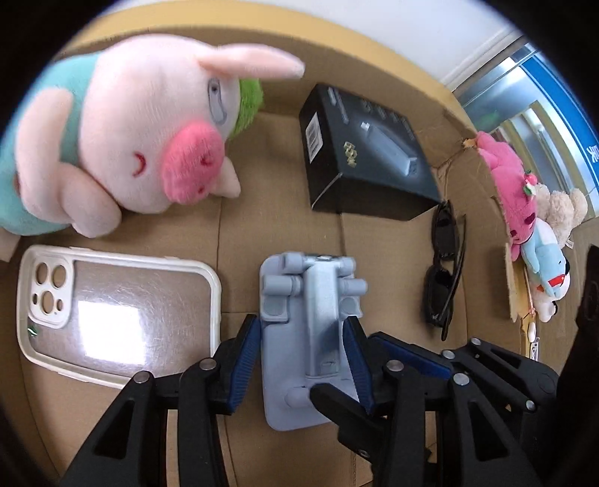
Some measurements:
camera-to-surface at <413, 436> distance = 4.2 cm
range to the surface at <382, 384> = 6.8 cm
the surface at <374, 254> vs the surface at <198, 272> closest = the surface at <198, 272>
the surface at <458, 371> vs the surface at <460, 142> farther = the surface at <460, 142>
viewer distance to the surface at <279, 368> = 10.9 cm
